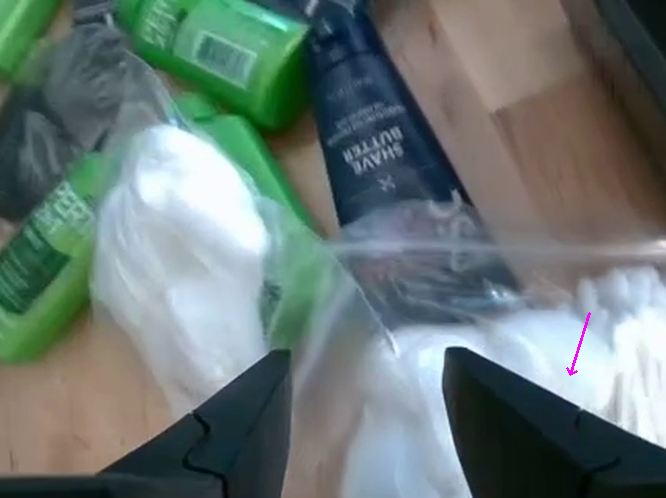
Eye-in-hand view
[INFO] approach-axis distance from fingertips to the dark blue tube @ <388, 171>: 6 centimeters.
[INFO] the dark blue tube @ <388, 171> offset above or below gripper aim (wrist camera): Up: 3 centimeters.
